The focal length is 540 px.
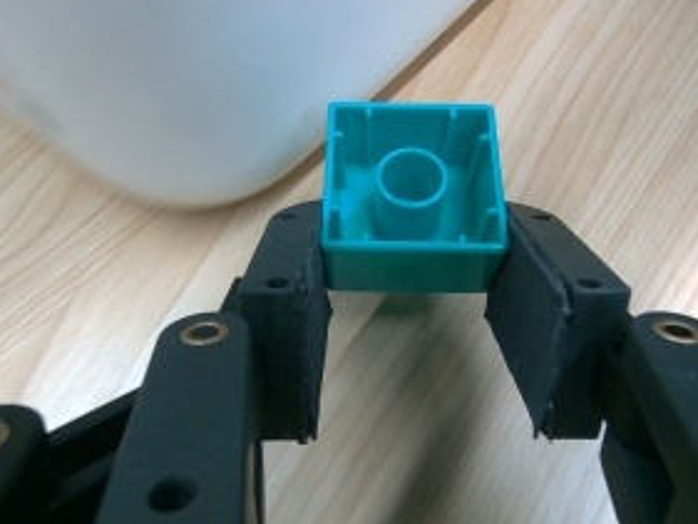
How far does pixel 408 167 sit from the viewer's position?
0.106 metres

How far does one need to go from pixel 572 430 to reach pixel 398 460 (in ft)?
0.121

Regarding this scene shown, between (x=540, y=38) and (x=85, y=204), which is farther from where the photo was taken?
(x=540, y=38)

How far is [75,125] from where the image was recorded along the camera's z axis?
10.5cm

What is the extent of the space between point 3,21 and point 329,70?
0.057 meters

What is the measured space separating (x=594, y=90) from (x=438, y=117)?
0.074 meters

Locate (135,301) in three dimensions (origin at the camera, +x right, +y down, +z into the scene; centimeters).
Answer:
(-4.9, 0.9, 12.7)

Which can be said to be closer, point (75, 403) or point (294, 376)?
point (294, 376)

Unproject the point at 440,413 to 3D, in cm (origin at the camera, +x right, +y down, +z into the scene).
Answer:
(1.9, 3.1, 11.0)

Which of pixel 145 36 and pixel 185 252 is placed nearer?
pixel 145 36

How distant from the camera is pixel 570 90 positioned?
152 millimetres

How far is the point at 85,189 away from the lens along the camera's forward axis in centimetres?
14.5

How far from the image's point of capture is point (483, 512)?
100mm

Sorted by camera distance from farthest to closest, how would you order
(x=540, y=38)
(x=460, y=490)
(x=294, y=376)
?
1. (x=540, y=38)
2. (x=460, y=490)
3. (x=294, y=376)

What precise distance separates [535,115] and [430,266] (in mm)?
76

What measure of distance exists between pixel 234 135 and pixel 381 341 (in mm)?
53

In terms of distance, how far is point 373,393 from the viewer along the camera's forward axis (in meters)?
0.113

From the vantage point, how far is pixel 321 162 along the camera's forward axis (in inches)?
5.68

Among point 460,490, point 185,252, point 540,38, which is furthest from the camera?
point 540,38

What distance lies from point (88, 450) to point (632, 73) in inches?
6.49

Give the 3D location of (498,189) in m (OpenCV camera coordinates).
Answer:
(0.027, -0.013, 0.098)

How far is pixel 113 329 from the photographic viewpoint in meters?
0.124

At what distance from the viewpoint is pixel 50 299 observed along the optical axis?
12.9cm
